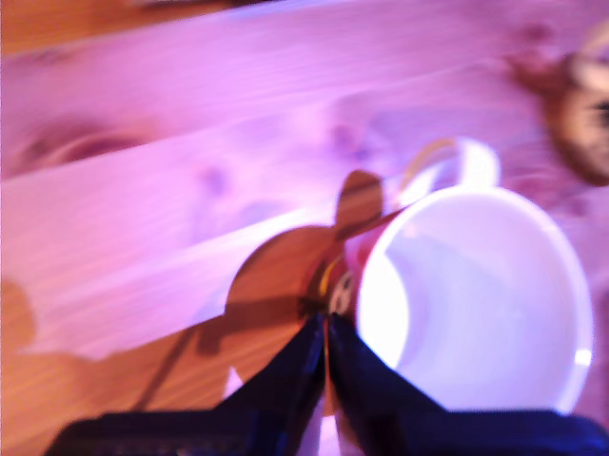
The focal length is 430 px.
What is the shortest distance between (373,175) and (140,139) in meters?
0.113

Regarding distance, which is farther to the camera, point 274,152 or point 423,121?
point 423,121

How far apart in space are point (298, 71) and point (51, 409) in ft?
0.608

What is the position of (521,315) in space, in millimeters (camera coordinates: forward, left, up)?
(160, -76, -29)

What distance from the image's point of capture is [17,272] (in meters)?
0.170

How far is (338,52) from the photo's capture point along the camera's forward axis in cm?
22.8

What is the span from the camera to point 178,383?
183mm

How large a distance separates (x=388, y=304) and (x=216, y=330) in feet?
0.261

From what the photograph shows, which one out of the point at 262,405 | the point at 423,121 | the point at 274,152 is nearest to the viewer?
the point at 262,405

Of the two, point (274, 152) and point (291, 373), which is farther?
point (274, 152)

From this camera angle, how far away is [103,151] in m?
0.186

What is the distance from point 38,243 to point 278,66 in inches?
5.29

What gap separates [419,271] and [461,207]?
5.5cm

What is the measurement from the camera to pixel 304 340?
110 mm

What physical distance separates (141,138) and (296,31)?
0.096 metres

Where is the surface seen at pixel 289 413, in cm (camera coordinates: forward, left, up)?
(7.7, 0.5, -3.2)

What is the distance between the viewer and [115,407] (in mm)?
175

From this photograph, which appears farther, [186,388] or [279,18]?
[279,18]

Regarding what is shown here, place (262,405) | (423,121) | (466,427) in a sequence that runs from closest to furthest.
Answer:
1. (466,427)
2. (262,405)
3. (423,121)

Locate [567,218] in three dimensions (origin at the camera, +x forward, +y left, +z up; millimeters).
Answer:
(263, -153, 11)

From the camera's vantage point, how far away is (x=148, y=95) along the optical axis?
195mm

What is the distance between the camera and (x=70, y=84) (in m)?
0.185

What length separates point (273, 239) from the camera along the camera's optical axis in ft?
0.669
